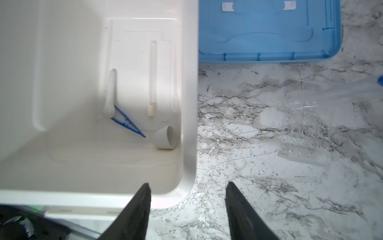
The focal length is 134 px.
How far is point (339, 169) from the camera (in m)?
0.289
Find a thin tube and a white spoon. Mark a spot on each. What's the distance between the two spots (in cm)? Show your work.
Thin tube: pixel (153, 76), depth ≈ 30.7 cm
White spoon: pixel (111, 93), depth ≈ 30.7 cm
Offset across the image ≈ 10.3 cm
Depth offset = 30.7 - 30.7 = 0.0 cm
Straight-line distance = sqrt(offset across the image^2 + depth offset^2) = sqrt(10.3^2 + 0.0^2) = 10.3 cm
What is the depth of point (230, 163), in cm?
29.5
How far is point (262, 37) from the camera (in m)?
0.299
